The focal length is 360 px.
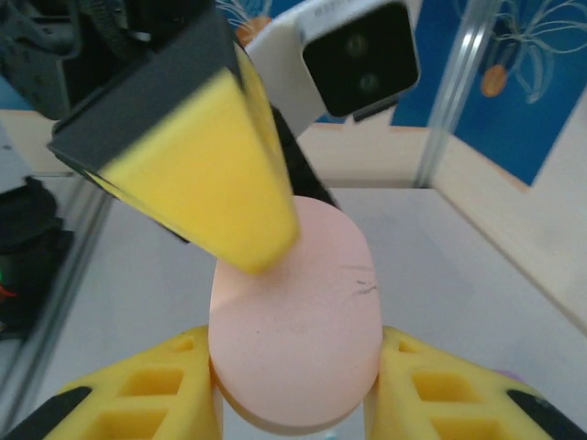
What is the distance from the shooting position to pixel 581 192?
53.9 centimetres

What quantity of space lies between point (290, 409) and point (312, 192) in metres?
0.103

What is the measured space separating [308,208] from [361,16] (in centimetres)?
7.8

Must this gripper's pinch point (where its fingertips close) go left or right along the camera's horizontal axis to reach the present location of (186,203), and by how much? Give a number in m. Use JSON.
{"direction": "left", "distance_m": 0.020}

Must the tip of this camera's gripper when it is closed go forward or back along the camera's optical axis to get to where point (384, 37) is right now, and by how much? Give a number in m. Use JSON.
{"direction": "forward", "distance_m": 0.039}

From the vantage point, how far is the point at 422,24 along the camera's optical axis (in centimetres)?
70.1

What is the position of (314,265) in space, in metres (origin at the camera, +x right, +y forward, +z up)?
(0.005, 0.086, -0.011)

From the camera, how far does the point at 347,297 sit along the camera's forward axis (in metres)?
0.083

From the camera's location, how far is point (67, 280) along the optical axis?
1.608ft

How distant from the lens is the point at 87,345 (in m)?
0.414

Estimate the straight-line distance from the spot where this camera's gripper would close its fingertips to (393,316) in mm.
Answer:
446

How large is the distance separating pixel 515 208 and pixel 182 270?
23.29 inches

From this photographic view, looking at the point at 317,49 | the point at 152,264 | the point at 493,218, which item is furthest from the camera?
the point at 493,218

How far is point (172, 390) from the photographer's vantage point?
0.230 ft

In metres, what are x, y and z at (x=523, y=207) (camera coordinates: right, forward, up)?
(0.414, 0.638, 0.022)

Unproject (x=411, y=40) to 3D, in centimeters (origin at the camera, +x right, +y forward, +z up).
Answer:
(4.5, 13.5, 6.8)

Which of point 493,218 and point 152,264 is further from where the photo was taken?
point 493,218

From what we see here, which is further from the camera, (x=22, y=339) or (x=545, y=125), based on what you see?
(x=545, y=125)

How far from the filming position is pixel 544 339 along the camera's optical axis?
1.640 feet

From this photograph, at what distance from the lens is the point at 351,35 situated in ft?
0.428

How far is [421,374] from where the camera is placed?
0.226 ft

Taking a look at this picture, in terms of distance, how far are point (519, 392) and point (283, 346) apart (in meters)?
0.044

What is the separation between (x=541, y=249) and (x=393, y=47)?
615 millimetres

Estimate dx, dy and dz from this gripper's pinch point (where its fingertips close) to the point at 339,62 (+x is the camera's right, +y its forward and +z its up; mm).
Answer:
(17, 44, 94)

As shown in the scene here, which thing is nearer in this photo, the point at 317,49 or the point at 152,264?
the point at 317,49

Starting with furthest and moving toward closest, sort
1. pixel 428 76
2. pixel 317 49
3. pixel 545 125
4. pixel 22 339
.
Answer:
pixel 428 76
pixel 545 125
pixel 22 339
pixel 317 49

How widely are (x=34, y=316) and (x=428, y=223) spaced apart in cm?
66.9
